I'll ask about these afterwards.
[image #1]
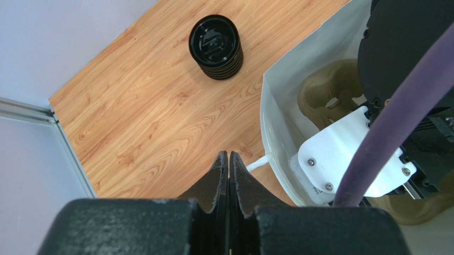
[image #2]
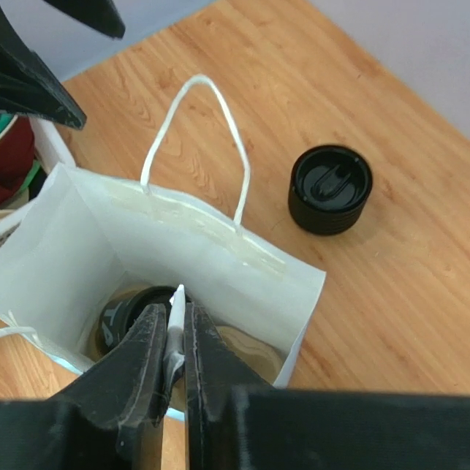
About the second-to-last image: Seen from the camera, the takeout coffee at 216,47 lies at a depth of 41.0 centimetres.
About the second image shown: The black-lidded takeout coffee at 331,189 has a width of 8.6 centimetres.
